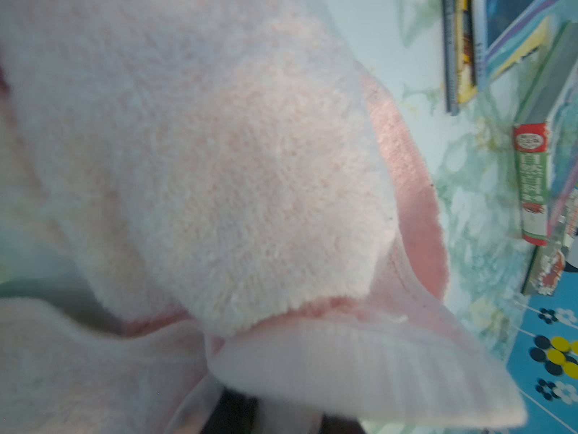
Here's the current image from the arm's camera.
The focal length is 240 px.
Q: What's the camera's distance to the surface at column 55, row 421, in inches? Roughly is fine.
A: Approximately 3 inches.
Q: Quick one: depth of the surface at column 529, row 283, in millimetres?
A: Approximately 513 millimetres.
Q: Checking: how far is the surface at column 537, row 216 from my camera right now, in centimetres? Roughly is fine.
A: Approximately 38 centimetres.
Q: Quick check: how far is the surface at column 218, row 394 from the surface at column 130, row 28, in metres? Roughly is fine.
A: Approximately 0.09 metres.
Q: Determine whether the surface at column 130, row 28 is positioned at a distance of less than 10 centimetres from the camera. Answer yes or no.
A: Yes.
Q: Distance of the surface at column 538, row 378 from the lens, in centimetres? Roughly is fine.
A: Approximately 60 centimetres.
